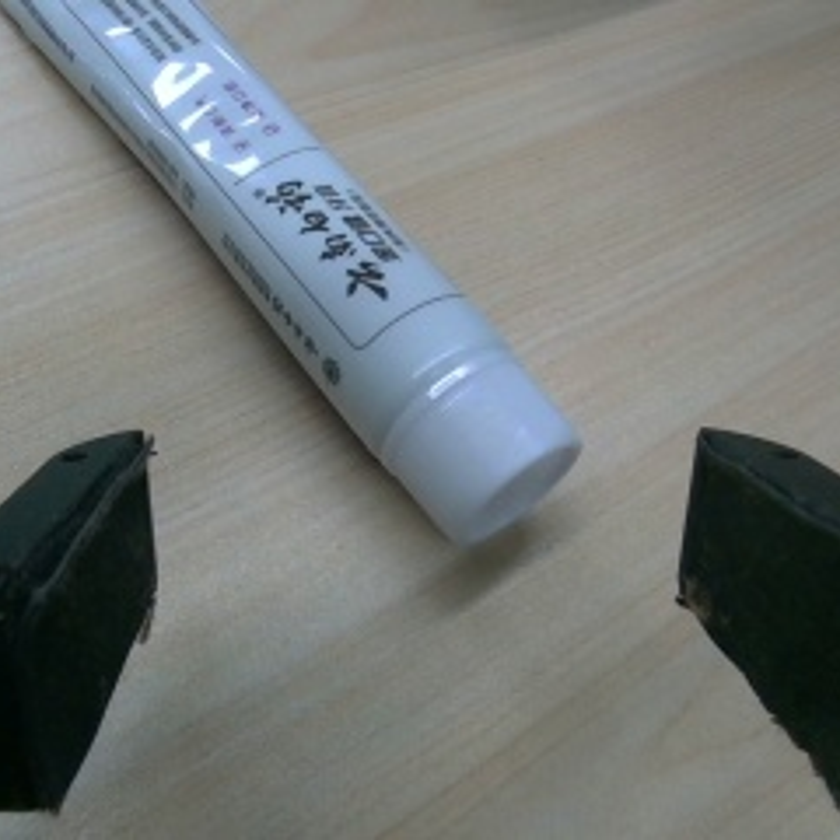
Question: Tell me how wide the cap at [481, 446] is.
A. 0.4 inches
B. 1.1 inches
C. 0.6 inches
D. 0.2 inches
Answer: B.

